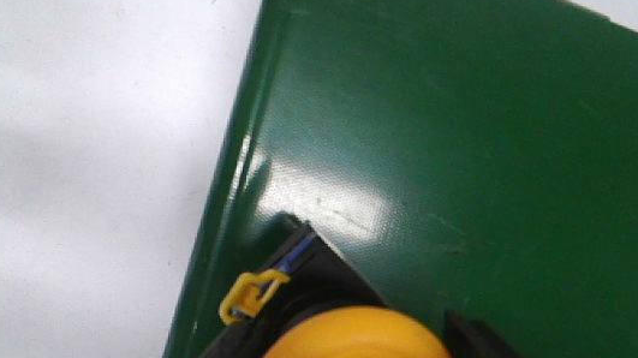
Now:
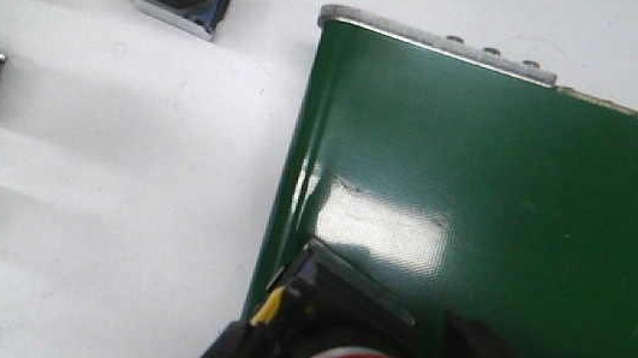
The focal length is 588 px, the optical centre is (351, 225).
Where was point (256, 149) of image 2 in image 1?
[208, 65]
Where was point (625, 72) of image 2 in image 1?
[584, 2]
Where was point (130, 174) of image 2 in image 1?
[66, 87]
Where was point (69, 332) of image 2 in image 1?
out of view
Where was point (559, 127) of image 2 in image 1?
[532, 31]
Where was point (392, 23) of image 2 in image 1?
out of view
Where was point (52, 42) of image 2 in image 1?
out of view
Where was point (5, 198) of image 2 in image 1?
out of view
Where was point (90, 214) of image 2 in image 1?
[21, 130]
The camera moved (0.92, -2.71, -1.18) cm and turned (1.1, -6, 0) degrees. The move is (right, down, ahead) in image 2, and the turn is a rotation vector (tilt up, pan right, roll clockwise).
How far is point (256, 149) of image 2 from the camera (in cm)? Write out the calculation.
Match in image 1: (208, 65)
Lens distortion: small
Without the rotation = (208, 65) rotated by (-1.1, 6, 0) degrees = (272, 80)
Disparity in y = 80 - 149 = -69 px
Pixels from centre = 80 - 225 = -145 px
Depth = (focal length * move down - pixels from centre * move ahead) / disparity = (588 * (-2.71) - (-145) * (-1.18)) / (-69) = (-1593.48 - 171.1) / (-69) = -1764.58 / (-69) = 25.6 cm
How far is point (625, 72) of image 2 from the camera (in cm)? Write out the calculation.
Match in image 1: (584, 2)
Lens distortion: small
Without the rotation = (584, 2) rotated by (-1.1, 6, 0) degrees = (657, 4)
Disparity in y = 4 - 72 = -68 px
Pixels from centre = 4 - 225 = -221 px
Depth = (focal length * move down - pixels from centre * move ahead) / disparity = (588 * (-2.71) - (-221) * (-1.18)) / (-68) = (-1593.48 - 260.78) / (-68) = -1854.26 / (-68) = 27.3 cm
